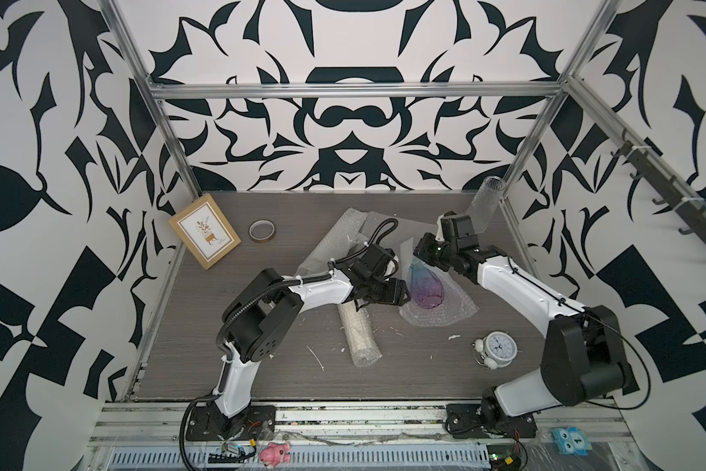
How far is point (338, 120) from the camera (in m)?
1.04
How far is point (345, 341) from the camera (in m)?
0.85
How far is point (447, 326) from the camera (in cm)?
90.1
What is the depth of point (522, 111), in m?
1.02
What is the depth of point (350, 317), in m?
0.86
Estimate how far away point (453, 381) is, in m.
0.82
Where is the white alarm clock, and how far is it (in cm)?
(498, 349), 82.6 cm
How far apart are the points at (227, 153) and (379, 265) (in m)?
0.70
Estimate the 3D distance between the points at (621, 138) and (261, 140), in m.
0.96
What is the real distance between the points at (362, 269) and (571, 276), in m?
0.64
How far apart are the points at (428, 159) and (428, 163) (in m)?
0.01
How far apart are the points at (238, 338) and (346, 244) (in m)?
0.53
